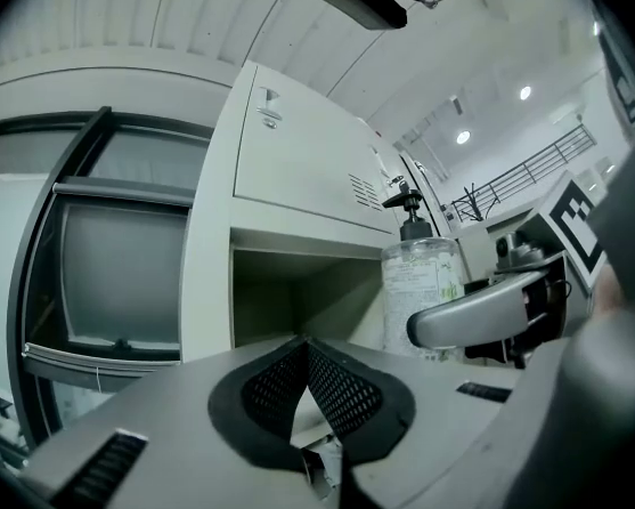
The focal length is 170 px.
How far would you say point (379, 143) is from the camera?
0.47 metres

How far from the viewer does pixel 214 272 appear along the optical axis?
0.11m

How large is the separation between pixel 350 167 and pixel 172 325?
94.1 centimetres

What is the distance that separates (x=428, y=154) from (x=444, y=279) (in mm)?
6020

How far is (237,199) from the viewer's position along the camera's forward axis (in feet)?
0.44

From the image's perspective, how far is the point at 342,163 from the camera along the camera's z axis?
0.868 feet

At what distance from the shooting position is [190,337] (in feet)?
0.27

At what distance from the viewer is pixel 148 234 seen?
0.62 metres

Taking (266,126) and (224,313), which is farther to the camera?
(266,126)

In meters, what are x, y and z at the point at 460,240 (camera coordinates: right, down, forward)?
(0.202, -0.019, 0.206)

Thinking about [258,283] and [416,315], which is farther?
[258,283]

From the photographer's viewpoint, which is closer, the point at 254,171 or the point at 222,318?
the point at 222,318

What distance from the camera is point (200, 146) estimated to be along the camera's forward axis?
0.95 m

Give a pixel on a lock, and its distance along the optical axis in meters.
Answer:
(270,126), 0.194 meters

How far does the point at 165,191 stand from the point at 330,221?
36.54 inches

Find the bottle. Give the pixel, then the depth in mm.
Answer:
(423, 289), 113 mm

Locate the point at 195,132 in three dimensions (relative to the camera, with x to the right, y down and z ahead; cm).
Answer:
(-86.9, -87.4, 90.4)

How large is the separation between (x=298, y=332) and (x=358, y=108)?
179.7 centimetres

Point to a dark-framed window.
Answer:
(114, 264)

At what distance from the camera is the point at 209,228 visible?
112 mm
